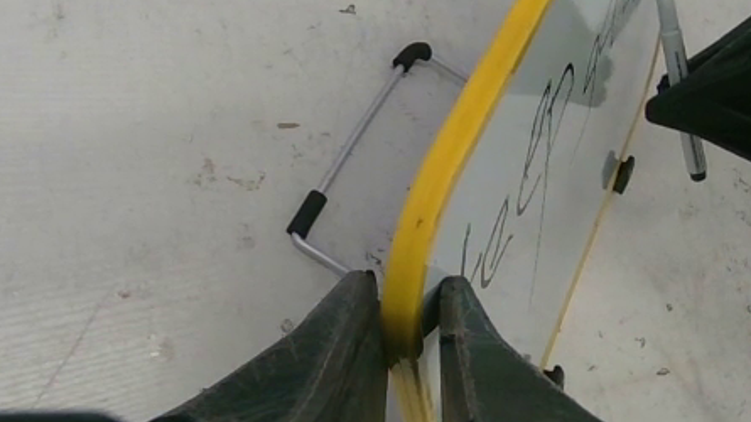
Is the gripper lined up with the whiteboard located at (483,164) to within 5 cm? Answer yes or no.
Yes

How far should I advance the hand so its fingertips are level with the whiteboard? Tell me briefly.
Looks like 1.4 cm.

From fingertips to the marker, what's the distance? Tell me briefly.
approx 25.6 cm

